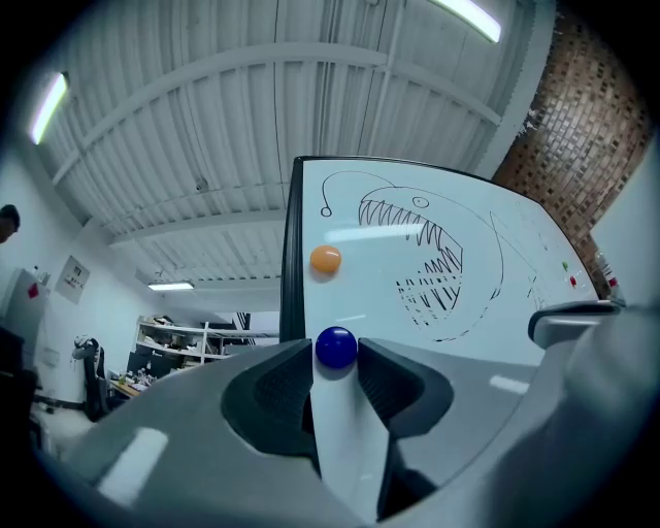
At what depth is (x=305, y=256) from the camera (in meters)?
0.15

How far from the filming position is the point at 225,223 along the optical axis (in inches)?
60.53

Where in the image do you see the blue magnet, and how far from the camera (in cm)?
(337, 348), 10.5 cm

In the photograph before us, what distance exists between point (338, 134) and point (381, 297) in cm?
152.3

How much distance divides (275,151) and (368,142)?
845 millimetres

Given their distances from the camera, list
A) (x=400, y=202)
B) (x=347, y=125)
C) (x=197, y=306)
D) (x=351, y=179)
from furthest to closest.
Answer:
(x=197, y=306) → (x=347, y=125) → (x=351, y=179) → (x=400, y=202)

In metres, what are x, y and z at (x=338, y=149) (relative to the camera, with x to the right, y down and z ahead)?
(0.063, -1.046, 1.238)

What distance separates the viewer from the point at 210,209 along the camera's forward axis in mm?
1509

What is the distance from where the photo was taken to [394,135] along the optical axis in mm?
1152

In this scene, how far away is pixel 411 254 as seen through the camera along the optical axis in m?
0.16

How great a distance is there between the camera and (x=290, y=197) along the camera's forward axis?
0.687 feet

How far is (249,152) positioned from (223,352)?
3.27 metres

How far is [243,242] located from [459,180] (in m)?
2.31

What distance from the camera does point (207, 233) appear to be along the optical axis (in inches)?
69.29

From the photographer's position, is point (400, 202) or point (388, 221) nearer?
point (388, 221)

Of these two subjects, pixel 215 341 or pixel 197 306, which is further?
pixel 197 306

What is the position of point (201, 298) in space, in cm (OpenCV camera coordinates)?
(-276.7, 75.6, 270.3)

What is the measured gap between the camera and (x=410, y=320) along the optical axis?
0.394 ft
